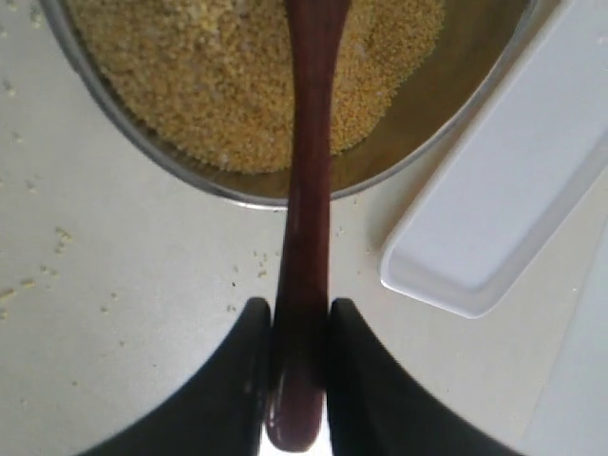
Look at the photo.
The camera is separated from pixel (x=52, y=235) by 16.3 centimetres.
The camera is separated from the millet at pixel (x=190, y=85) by 11.0 centimetres.
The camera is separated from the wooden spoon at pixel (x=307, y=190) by 10.5 centimetres.
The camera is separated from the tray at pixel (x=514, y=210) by 35.1 centimetres.
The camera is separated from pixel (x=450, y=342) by 41.4 centimetres.
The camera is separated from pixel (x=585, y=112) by 33.3 centimetres.
